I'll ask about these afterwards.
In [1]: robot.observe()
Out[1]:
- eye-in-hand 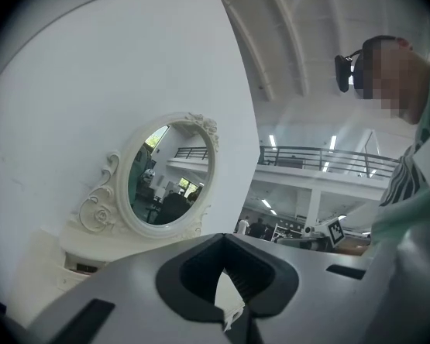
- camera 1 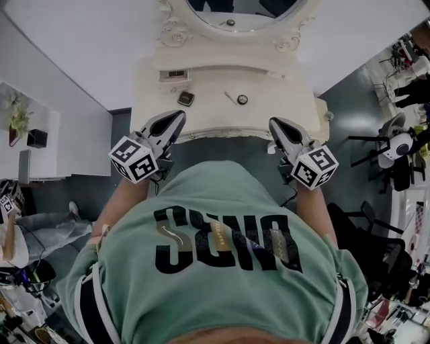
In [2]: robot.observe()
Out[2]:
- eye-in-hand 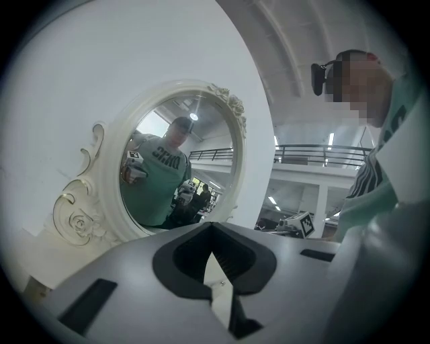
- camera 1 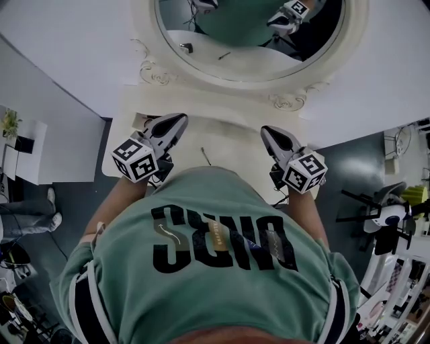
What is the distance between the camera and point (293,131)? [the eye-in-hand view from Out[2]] About 3.7 m from the camera.
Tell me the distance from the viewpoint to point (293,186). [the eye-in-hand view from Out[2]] Around 3.0 m.
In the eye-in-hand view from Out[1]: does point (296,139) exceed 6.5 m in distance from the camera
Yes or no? No
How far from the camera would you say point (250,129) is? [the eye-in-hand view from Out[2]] About 0.6 m from the camera.
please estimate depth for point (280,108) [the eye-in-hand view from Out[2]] The camera is 3.9 m from point (280,108).
